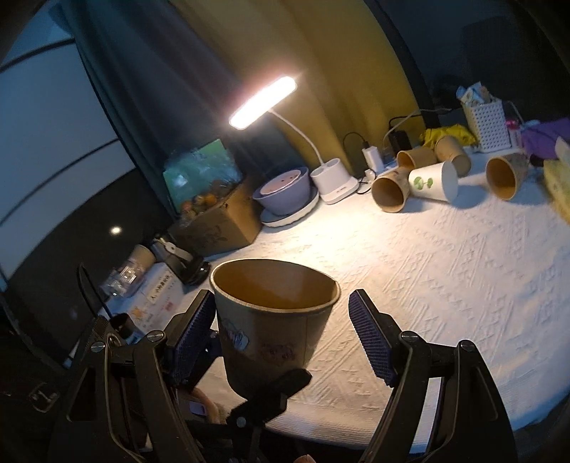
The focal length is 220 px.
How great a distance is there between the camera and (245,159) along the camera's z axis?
25.87 inches

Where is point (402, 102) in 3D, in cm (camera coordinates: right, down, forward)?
(28.9, -31.5, 40.0)

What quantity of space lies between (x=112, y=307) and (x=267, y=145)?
60.7 centimetres

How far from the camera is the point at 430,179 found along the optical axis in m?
0.299

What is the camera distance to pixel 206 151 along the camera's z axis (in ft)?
2.009

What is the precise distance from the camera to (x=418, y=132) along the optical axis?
0.440 m

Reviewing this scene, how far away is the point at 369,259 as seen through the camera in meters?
0.319

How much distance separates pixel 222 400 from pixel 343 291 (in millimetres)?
234

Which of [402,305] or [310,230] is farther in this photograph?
[310,230]

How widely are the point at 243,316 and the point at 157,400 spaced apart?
0.054m

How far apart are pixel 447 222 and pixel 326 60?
0.442m

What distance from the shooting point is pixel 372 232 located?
368mm

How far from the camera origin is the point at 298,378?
0.102 m

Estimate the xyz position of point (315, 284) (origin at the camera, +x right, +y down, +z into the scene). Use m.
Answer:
(0.022, 0.034, 0.145)

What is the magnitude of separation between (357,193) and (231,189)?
0.337 m

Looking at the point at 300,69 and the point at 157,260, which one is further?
the point at 157,260

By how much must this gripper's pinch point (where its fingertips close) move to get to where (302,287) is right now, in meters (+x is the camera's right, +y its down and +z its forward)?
(0.013, 0.001, 0.020)

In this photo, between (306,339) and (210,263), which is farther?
(210,263)

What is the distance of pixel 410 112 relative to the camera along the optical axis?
409mm

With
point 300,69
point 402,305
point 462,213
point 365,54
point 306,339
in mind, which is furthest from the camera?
point 300,69

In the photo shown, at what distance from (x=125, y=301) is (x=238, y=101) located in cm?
57.8

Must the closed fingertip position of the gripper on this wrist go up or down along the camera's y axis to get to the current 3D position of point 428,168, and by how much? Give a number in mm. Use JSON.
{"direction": "up", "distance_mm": 149}

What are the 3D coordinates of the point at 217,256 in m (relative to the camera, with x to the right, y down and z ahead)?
(-0.187, 0.067, 0.608)

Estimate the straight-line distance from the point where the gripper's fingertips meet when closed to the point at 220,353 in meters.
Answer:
0.084

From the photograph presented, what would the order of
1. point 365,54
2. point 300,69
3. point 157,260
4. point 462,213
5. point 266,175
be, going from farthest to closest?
1. point 266,175
2. point 157,260
3. point 300,69
4. point 365,54
5. point 462,213

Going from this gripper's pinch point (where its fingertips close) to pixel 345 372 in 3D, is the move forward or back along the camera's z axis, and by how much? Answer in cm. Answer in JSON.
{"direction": "forward", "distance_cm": 6.7}

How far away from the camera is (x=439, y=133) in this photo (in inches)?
14.78
